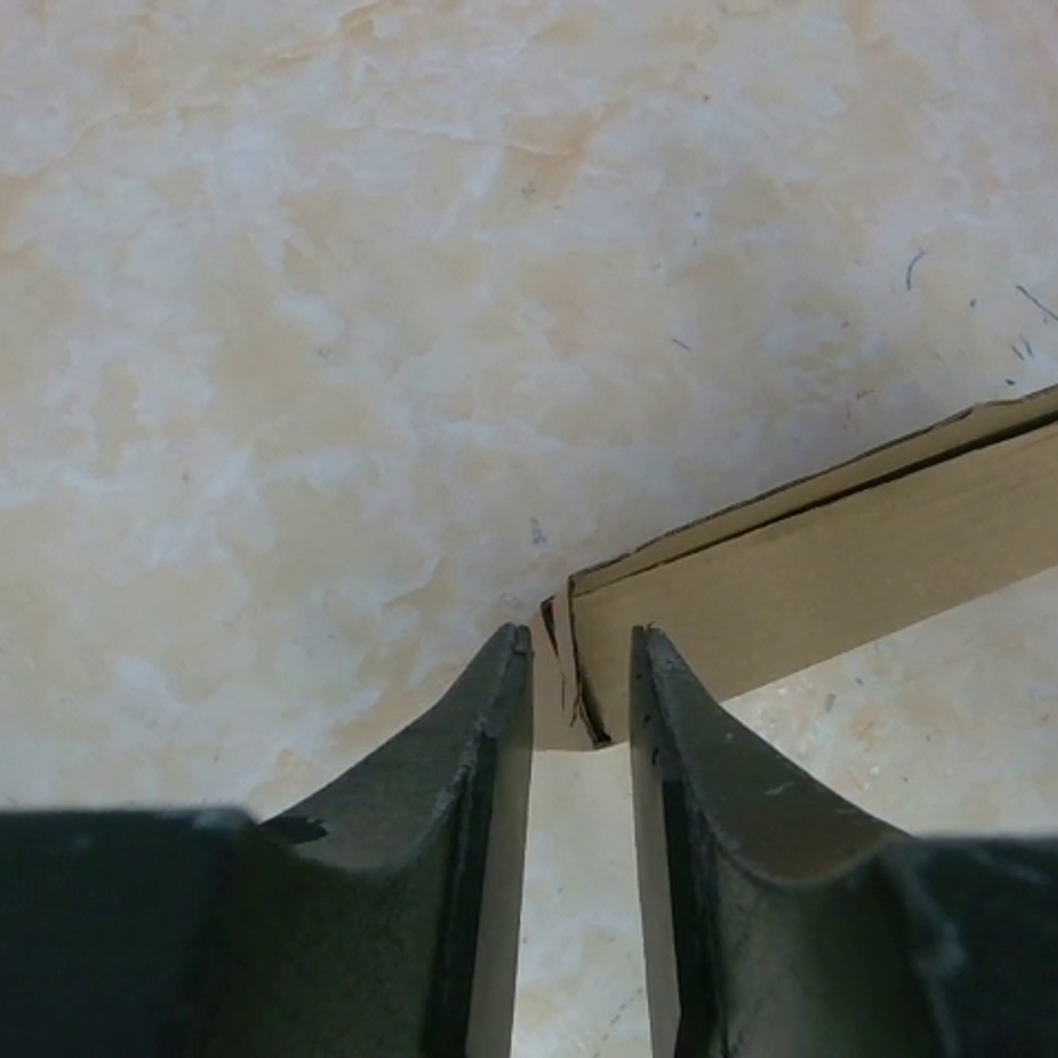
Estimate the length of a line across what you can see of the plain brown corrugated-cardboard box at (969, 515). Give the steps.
Real span ~ 3.7 cm
Edges: (934, 428), (999, 587)
Span in the image = sqrt((999 - 934)**2 + (587 - 428)**2) = 172 px
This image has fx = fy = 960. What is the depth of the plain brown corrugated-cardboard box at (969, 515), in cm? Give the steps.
Distance = focal length * real span / span in the image = 960 * 3.7 / 172 = 20.7 cm
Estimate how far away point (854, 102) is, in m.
0.39
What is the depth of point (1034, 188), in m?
0.40
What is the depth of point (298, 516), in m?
0.32
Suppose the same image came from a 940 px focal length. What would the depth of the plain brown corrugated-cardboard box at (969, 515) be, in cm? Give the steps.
Distance = focal length * real span / span in the image = 940 * 3.7 / 172 = 20.2 cm
